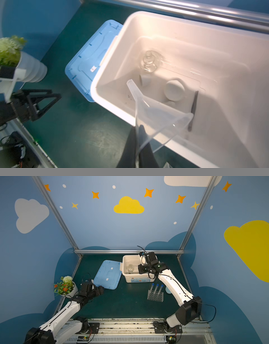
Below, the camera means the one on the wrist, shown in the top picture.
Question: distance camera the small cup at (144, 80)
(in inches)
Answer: 13 in

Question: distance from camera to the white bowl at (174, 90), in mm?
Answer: 319 mm

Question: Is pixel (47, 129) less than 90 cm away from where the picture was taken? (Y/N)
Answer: Y

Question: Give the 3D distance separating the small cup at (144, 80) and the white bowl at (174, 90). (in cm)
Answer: 10 cm

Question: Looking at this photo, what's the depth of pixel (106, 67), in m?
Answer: 0.22 m

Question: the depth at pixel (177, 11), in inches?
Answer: 14 in

